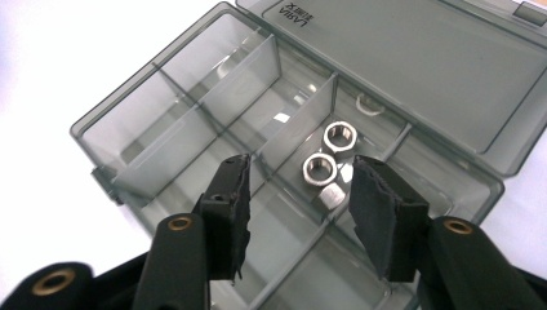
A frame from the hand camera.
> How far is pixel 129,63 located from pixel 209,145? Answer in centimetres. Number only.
11.2
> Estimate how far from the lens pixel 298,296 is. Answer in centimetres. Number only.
15.8
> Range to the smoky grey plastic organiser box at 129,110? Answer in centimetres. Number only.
19.0
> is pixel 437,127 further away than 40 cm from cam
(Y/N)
N
